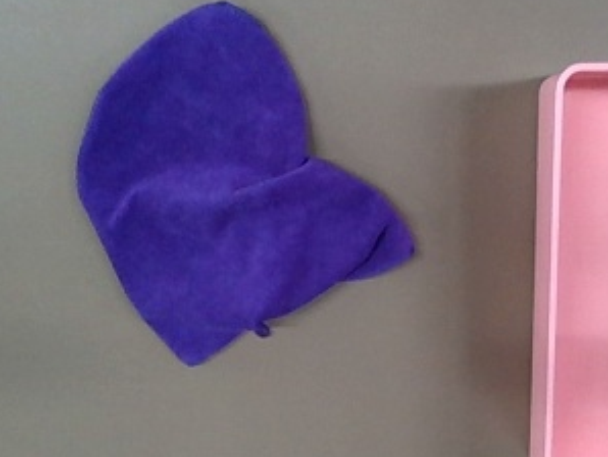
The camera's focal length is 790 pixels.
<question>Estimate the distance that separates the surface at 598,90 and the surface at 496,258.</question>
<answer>It comes to 13.8 cm.</answer>
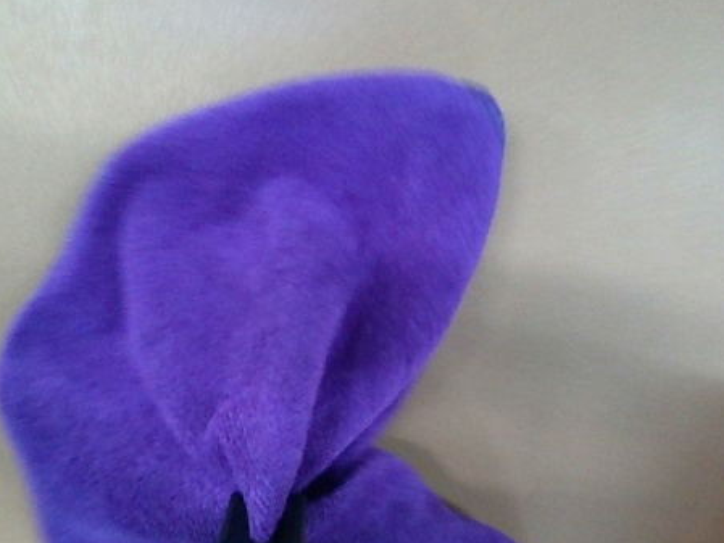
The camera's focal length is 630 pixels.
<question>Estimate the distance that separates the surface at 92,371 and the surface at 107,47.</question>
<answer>It comes to 9.3 cm.</answer>
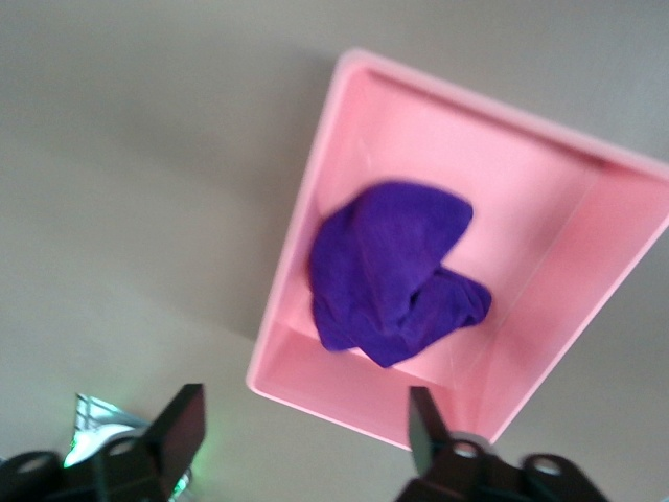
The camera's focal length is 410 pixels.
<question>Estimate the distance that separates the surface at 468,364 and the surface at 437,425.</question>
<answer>It comes to 37.6 cm.</answer>
